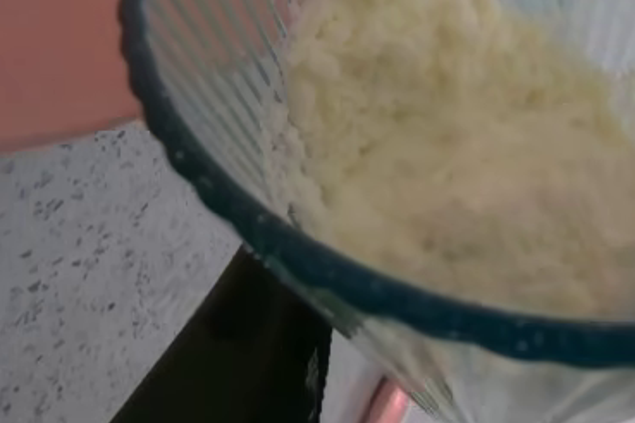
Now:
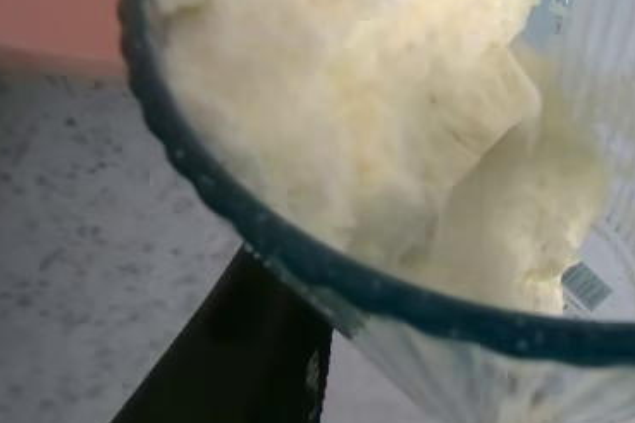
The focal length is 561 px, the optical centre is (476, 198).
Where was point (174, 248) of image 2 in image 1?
[25, 253]
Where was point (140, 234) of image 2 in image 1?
out of view
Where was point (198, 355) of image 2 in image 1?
on the gripper
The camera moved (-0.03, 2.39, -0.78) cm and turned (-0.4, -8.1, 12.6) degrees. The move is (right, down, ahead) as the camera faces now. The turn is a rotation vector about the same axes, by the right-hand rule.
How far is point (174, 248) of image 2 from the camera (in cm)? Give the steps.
In image 1: (25, 253)
Lens distortion: small
Without the rotation = (25, 253) rotated by (0.4, 8.1, -12.6) degrees = (162, 324)
Parallax in y = 324 - 248 = 76 px
Pixels from centre = 324 - 198 = 126 px
Depth = (focal length × move down - pixels from centre × move ahead) / parallax = (561 × 2.39 - 126 × (-0.78)) / 76 = (1340.79 - (-98.28)) / 76 = 1439.07 / 76 = 18.9 cm
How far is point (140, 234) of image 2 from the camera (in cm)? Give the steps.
In image 1: out of view, so can't triangulate
Depth by eye ≈ 17.3 cm
